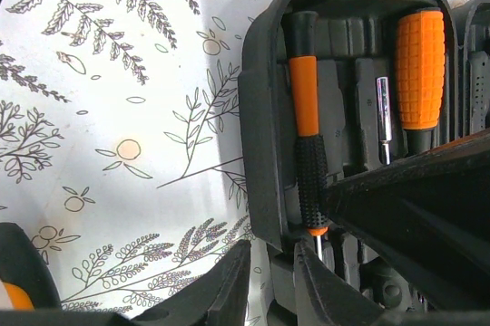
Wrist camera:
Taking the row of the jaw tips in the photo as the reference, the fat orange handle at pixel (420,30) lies above it.
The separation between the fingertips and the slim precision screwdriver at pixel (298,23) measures 90 millimeters.
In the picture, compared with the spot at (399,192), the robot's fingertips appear lower.
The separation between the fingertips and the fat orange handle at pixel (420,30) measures 141 millimeters.
